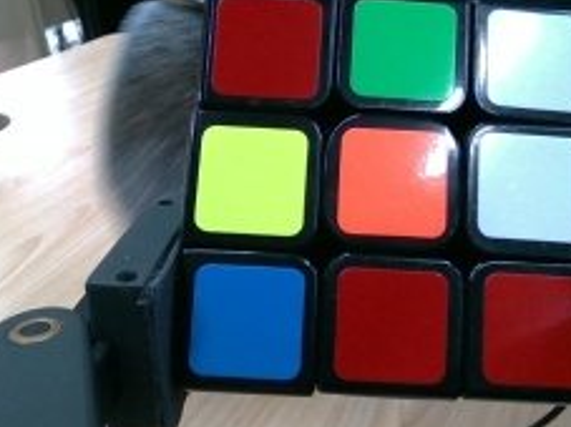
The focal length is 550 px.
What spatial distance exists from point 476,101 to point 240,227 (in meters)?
0.038

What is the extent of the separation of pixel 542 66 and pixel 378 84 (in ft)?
0.074

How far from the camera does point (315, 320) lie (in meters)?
0.075

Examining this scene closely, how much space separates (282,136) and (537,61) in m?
0.037

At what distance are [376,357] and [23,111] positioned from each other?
458mm

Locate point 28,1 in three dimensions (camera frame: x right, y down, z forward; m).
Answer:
(-0.790, -0.656, 1.723)

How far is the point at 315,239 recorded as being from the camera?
7.7 centimetres

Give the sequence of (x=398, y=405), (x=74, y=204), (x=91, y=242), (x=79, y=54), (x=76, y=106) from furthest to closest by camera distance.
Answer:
(x=79, y=54) → (x=76, y=106) → (x=74, y=204) → (x=91, y=242) → (x=398, y=405)

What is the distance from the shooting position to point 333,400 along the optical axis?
0.716 ft

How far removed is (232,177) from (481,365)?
0.142 feet

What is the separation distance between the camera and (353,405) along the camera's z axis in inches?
8.49

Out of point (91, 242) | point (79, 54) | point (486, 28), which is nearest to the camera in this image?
point (486, 28)

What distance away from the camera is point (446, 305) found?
0.238 ft

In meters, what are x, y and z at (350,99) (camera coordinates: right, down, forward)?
(0.009, -0.016, 0.078)

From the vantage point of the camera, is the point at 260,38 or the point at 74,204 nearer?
the point at 260,38

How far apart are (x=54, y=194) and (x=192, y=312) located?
30.6 centimetres

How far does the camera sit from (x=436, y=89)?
7.7 centimetres

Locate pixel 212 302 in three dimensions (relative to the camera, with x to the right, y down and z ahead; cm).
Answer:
(-1.0, 1.2, 7.7)

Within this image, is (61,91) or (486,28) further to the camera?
(61,91)

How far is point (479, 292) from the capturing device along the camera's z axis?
7.3 cm

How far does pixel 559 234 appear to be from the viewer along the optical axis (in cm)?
7.3

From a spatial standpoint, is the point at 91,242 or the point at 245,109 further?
the point at 91,242

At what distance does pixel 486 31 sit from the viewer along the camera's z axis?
76 mm
